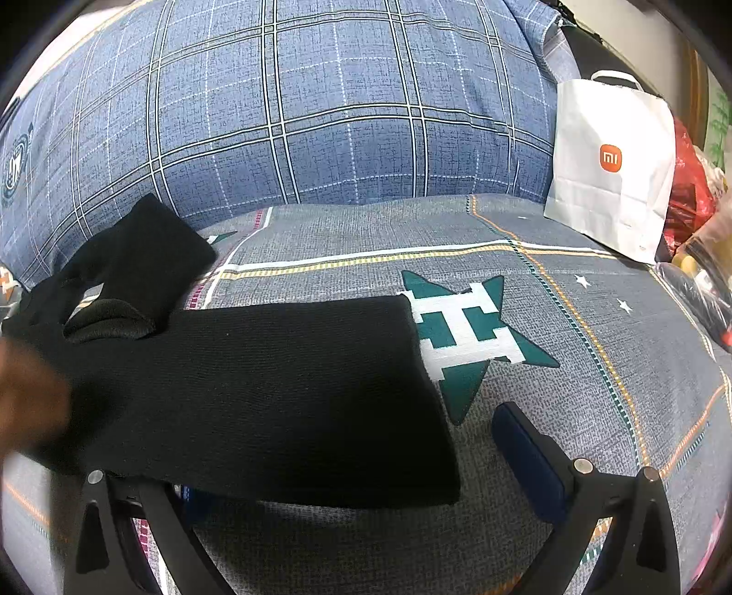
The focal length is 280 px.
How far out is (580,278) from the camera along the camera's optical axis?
0.633ft

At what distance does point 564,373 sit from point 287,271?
186mm

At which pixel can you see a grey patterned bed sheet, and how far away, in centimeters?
[574,320], 15.4 centimeters

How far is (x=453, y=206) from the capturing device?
0.954 ft

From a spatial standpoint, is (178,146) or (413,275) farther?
(178,146)

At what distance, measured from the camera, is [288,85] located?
0.246m

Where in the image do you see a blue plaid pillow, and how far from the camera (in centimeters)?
(344, 104), 26.5 centimeters

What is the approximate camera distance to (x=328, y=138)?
28.0 centimetres

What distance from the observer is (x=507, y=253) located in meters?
0.214

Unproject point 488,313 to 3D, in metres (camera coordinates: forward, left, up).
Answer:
(0.158, -0.073, -0.009)

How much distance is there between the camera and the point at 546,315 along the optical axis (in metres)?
0.156

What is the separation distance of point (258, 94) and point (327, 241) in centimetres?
20.9

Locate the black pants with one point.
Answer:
(275, 394)

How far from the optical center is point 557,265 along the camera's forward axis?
204 mm

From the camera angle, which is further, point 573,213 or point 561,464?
point 573,213

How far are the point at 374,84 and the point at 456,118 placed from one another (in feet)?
0.345

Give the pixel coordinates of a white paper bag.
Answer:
[610, 169]

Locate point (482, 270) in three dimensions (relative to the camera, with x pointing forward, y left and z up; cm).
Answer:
(19.2, -8.3, 2.1)

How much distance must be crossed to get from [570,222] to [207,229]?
458 mm

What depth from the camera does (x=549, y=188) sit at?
32.3cm
